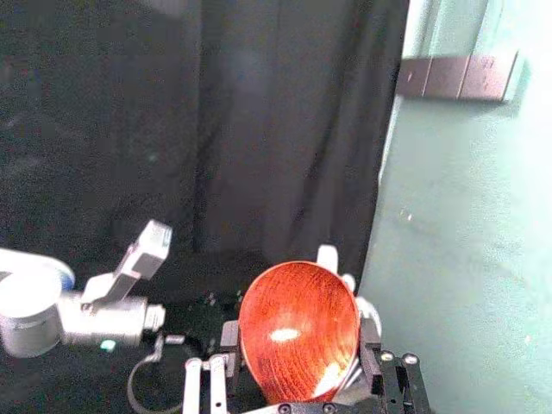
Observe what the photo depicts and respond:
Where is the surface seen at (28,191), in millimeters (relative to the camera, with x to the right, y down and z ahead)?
(-505, -33, 686)

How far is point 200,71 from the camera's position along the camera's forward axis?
0.719m

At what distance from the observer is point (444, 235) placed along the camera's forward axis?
0.793 meters

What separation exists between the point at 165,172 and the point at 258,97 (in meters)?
0.277

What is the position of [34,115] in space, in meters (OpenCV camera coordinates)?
(-0.460, -0.178, 0.644)

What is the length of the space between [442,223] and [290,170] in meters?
0.390

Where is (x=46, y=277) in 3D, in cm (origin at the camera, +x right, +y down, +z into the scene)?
(-25.1, 7.6, 36.8)

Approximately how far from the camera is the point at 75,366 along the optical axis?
46.6cm

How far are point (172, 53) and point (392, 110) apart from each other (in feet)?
1.821

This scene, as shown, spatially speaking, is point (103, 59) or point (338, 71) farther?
point (338, 71)

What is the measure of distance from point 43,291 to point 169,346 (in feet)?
0.496

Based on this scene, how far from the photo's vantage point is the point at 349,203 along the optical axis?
0.945 meters

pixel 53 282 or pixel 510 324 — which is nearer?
pixel 53 282

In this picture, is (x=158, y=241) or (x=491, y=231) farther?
(x=491, y=231)

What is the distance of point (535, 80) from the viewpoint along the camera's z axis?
628 mm

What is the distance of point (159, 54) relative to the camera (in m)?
0.673

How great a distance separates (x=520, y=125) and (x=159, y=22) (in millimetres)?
728

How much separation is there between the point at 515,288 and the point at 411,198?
0.975 ft

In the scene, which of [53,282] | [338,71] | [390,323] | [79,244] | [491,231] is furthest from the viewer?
[390,323]

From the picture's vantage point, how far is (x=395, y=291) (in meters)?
0.913

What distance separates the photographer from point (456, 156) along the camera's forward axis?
2.494ft

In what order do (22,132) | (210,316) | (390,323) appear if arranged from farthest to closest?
1. (390,323)
2. (22,132)
3. (210,316)

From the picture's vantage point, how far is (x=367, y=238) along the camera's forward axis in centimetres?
96.0
